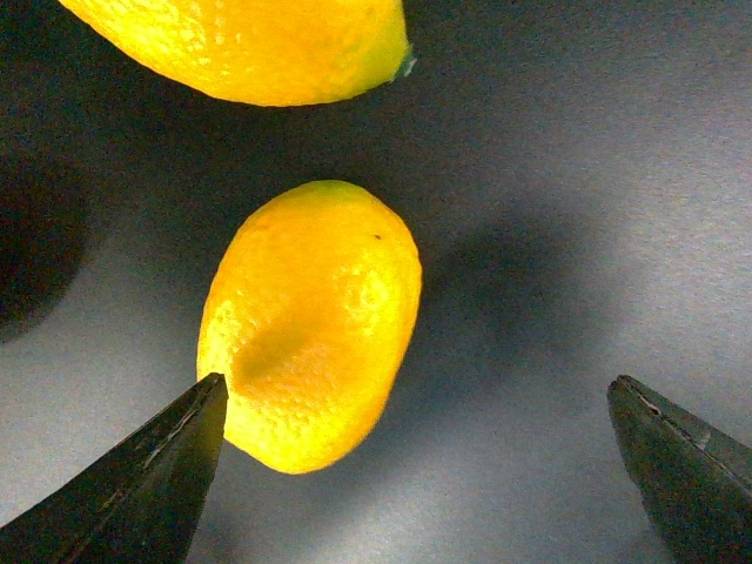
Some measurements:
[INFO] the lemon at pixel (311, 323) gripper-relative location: 23 millimeters left, 9 millimeters up, 13 millimeters forward.
